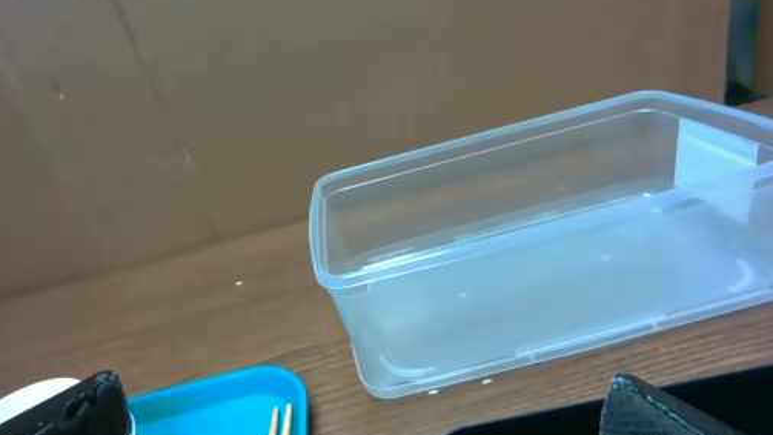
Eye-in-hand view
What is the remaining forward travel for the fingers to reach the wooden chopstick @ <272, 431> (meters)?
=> 0.171
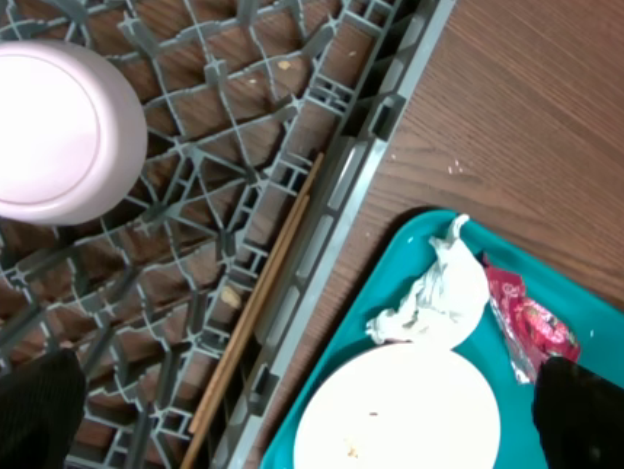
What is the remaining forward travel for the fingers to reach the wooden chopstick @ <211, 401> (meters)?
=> 0.199
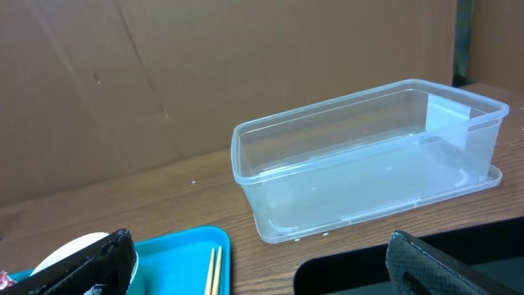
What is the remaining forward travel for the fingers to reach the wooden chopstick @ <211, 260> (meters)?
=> 0.170
